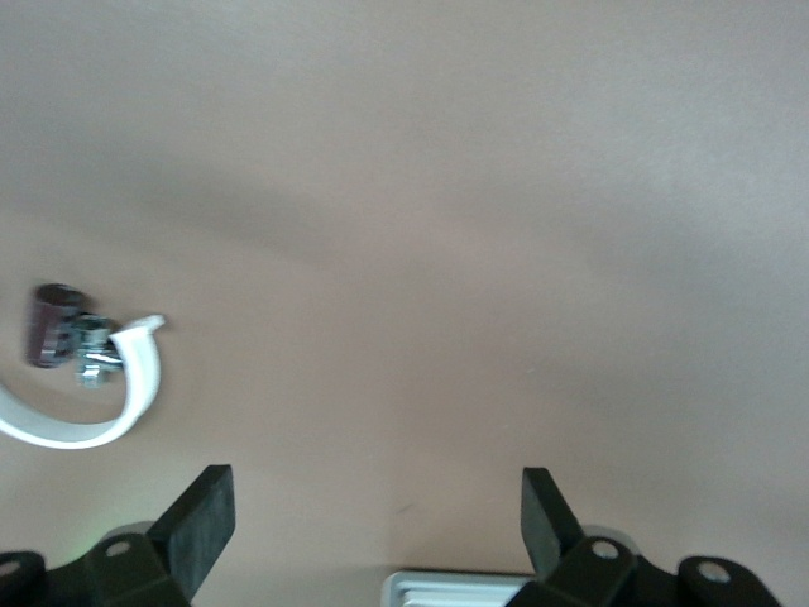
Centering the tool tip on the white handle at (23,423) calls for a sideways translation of 12.4 inches left.
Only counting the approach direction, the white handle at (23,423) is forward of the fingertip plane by 9.5 inches.
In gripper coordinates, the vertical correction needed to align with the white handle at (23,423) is 2.2 inches down.
